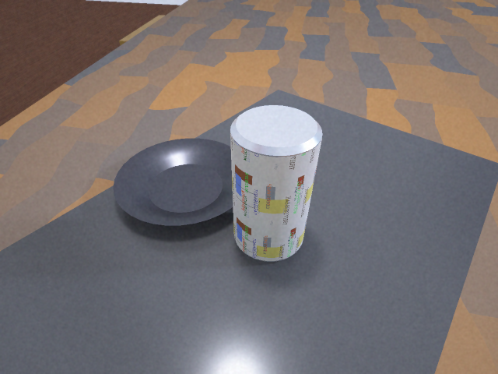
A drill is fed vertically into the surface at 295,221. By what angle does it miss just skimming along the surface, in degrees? 0
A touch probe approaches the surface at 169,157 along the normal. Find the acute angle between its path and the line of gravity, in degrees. 29
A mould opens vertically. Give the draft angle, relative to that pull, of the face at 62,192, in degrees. 90
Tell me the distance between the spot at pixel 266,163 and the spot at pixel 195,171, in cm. 18
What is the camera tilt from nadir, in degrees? 49
